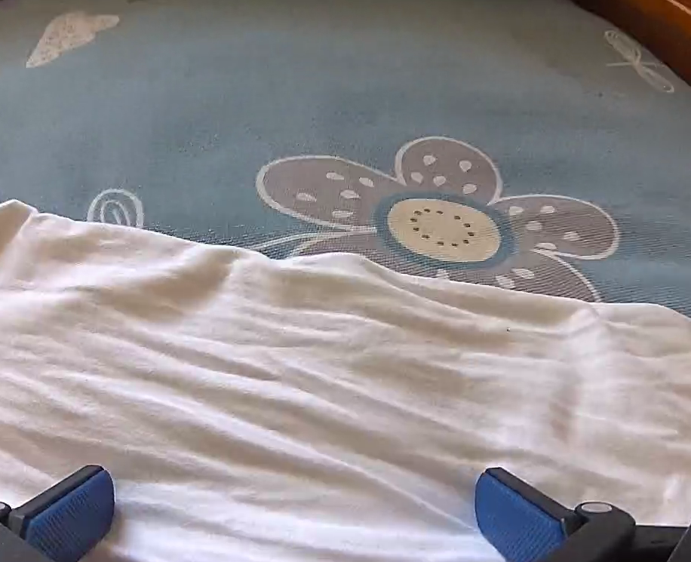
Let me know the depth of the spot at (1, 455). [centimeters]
Approximately 13.2 cm.
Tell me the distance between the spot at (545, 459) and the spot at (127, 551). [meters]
Approximately 0.116 m.
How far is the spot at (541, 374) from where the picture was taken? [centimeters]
Approximately 17.2 cm.
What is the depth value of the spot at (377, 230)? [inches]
Approximately 9.1 in.
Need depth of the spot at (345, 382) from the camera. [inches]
Approximately 6.6 in.
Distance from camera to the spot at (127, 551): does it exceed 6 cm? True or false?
True.
